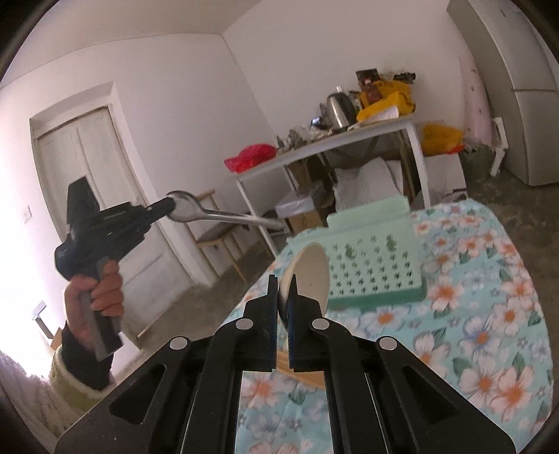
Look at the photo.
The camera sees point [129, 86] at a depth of 1.16 metres.
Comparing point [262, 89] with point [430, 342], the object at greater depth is point [262, 89].
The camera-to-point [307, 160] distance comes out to 1.87 metres.
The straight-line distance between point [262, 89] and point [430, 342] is 2.73 metres.
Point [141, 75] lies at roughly 1.23 metres from the camera.
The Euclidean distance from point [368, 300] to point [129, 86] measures 2.17 metres.
